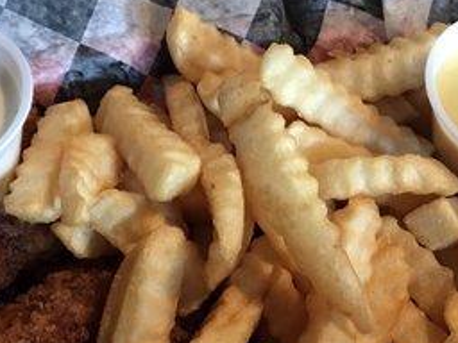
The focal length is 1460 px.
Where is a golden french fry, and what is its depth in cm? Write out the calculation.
Position in the image: (296, 209)
Edge pixels: (244, 118), (364, 327)
Apparent size = sqrt((364 - 244)**2 + (327 - 118)**2) = 241 px
Real size ~ 6.1 cm
Depth = focal length * real size / apparent size = 1460 * 6.1 / 241 = 37.0 cm
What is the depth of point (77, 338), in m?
0.39
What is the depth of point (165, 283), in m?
0.38
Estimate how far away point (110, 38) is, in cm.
45.4
